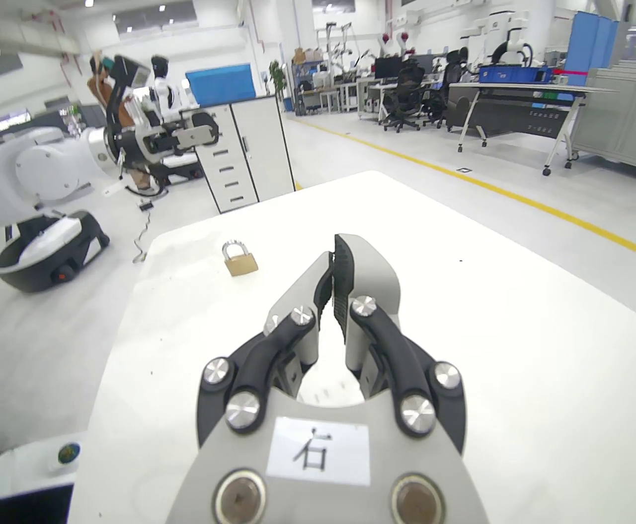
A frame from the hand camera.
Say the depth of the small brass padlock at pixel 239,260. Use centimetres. 37.8
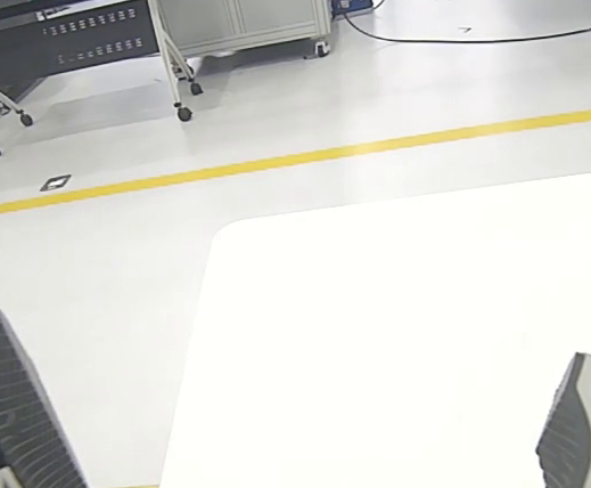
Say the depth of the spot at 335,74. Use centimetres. 280.8
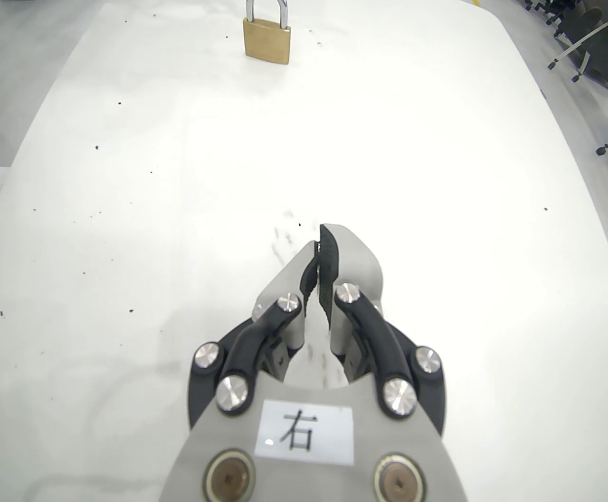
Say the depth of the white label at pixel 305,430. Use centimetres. 5.0
